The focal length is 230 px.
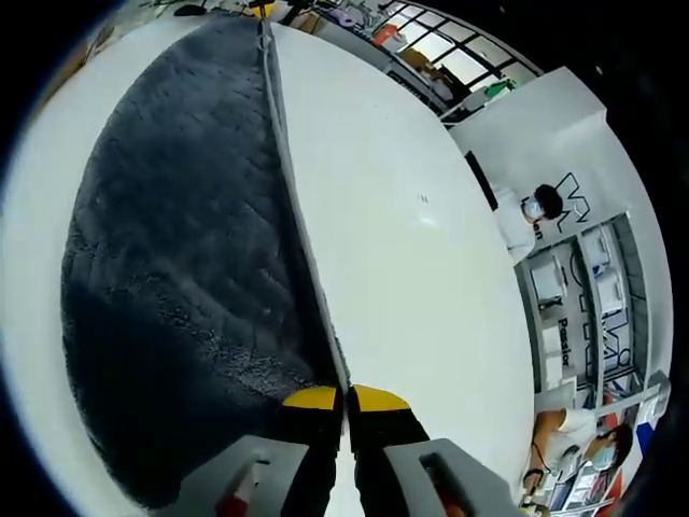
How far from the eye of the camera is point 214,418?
85 mm

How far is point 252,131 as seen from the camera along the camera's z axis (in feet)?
0.487

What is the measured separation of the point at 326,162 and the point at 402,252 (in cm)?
12.3

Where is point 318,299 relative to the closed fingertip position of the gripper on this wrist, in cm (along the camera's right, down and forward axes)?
(-3.0, -4.0, 1.6)

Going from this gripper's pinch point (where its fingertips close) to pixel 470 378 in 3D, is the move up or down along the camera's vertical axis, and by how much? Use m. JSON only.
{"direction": "down", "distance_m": 0.083}

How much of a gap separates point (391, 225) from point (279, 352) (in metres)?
0.175

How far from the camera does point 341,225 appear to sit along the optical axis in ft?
0.631

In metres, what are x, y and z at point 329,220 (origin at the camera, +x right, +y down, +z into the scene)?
(-0.014, -0.047, 0.186)

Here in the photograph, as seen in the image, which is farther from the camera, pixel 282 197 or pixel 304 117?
pixel 304 117

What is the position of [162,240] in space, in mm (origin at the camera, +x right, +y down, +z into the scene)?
(-100, -19, 92)

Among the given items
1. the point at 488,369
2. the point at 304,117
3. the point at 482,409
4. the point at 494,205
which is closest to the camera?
the point at 304,117

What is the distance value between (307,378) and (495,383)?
1.174 feet

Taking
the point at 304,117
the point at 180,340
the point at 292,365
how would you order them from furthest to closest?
the point at 304,117
the point at 292,365
the point at 180,340

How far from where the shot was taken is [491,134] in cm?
172.4

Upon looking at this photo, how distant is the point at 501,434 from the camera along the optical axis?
284mm

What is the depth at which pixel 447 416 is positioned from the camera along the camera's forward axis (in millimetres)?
201

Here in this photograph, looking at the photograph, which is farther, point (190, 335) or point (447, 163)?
point (447, 163)

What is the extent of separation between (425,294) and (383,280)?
0.211ft

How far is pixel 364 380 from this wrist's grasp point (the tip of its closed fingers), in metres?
0.036

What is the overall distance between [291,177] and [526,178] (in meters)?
2.461

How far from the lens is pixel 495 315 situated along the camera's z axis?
1.229 ft

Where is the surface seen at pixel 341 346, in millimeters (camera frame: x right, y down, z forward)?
(-3, 49, 154)

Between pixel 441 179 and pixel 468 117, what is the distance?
97.83 inches

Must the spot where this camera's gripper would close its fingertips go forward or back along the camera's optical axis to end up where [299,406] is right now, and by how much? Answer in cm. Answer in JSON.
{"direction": "back", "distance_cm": 4.7}

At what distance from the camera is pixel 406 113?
480 mm

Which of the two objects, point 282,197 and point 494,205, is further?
point 494,205

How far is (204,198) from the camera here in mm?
113
